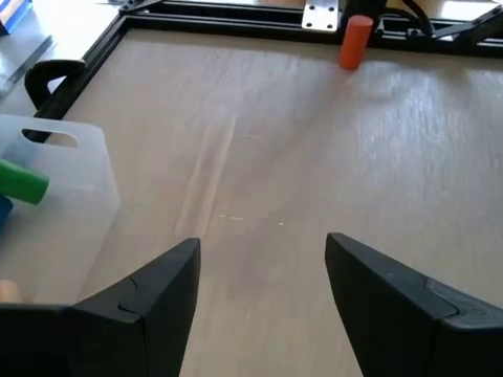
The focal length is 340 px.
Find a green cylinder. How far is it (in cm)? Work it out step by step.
Location: (2, 177)
Opposite edges: (3, 193), (14, 164)
Size in the image = √((14 − 3)² + (193 − 164)²) = 31 px
True size ≈ 2.8 cm
Depth = focal length × true size ÷ size in the image = 340 × 2.8 ÷ 31 = 30.7 cm
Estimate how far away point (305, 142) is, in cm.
38.1
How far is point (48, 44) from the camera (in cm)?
218.8
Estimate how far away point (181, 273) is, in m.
0.08
